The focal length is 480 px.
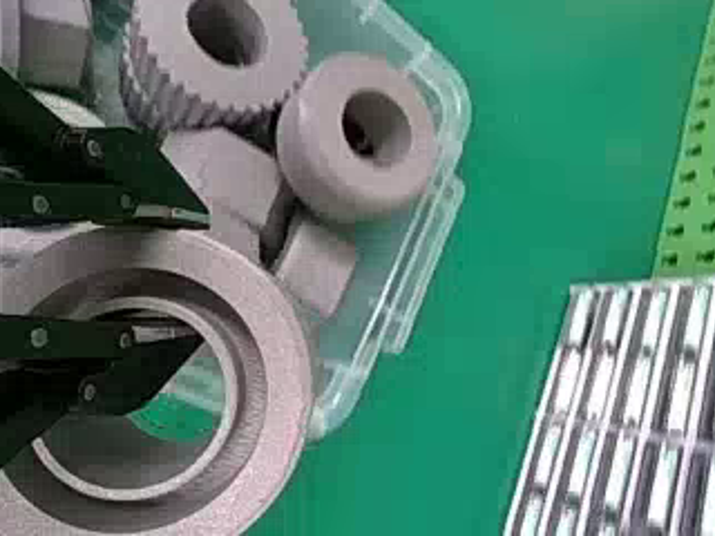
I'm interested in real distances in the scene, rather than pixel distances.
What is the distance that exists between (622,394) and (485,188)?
0.865 feet

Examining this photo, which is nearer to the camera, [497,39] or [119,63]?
[119,63]

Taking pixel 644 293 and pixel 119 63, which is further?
pixel 644 293

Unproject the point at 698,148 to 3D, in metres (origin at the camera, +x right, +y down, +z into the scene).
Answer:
(0.540, -0.191, 0.715)

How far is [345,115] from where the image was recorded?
0.34 m

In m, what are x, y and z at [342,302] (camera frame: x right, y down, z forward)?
(-0.010, 0.025, 0.346)

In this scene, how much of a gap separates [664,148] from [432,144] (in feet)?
1.99

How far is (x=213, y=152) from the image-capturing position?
0.32 m

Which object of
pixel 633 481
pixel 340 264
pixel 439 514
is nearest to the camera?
pixel 340 264

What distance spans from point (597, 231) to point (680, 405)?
0.28 meters

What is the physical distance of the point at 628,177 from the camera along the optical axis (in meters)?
0.67

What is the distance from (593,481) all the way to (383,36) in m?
0.44

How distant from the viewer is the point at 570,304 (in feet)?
1.87

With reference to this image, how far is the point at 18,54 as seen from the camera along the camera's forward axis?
11.28 inches

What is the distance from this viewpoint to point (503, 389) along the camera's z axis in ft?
1.73

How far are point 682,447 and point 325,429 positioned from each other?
0.33 meters

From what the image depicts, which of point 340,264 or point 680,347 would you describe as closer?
point 340,264

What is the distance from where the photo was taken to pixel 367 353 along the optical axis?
0.30 metres

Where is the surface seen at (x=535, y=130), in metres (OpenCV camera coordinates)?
(0.225, -0.175, 0.594)

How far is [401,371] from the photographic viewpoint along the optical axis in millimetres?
471

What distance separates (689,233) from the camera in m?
0.66

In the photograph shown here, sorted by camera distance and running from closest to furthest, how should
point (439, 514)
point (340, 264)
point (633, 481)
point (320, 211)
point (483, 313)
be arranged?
1. point (320, 211)
2. point (340, 264)
3. point (633, 481)
4. point (439, 514)
5. point (483, 313)

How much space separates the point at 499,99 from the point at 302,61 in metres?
0.32
